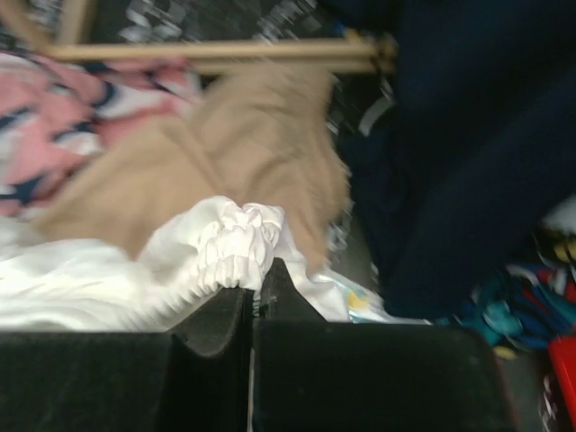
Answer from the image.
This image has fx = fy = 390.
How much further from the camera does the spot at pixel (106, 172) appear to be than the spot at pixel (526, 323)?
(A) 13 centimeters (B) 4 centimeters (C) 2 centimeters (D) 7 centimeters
(D) 7 centimeters
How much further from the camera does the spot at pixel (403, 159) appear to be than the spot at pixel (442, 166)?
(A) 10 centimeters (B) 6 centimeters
(A) 10 centimeters
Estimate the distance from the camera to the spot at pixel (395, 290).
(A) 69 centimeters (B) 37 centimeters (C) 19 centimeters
(B) 37 centimeters
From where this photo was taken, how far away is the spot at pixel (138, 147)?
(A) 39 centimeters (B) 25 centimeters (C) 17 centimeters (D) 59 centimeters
(A) 39 centimeters
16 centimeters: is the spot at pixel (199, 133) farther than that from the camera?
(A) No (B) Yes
(B) Yes
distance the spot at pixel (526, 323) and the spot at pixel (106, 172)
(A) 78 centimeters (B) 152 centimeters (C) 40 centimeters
(C) 40 centimeters
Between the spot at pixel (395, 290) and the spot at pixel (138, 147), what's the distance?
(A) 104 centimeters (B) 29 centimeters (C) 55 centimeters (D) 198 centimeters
(B) 29 centimeters
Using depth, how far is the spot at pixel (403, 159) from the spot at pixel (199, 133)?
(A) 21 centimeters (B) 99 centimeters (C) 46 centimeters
(A) 21 centimeters
